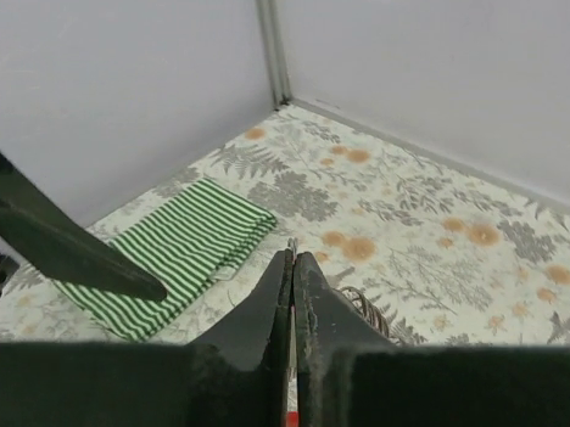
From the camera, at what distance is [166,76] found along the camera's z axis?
0.837 metres

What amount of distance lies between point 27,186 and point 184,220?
556mm

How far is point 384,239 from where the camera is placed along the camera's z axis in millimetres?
667

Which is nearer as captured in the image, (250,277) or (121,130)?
(250,277)

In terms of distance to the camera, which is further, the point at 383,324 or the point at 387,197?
the point at 387,197

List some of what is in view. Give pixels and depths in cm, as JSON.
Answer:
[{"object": "striped cloth", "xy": [178, 252], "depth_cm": 68.5}]

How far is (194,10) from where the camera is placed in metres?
0.820

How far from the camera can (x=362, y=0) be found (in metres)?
0.749

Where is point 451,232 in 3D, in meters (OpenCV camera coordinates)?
(0.232, 0.027, 0.659)

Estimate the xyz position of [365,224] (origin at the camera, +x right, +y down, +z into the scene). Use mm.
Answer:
(118, 16, 693)

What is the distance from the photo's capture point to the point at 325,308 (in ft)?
0.322

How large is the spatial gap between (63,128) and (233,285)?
0.378 metres

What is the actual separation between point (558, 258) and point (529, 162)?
6.44 inches

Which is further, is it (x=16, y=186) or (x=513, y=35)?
(x=513, y=35)

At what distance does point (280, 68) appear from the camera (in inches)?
38.82

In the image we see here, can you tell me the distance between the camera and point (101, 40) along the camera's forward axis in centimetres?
73.6

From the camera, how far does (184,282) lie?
0.640 m

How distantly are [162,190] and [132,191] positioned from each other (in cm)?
9.6
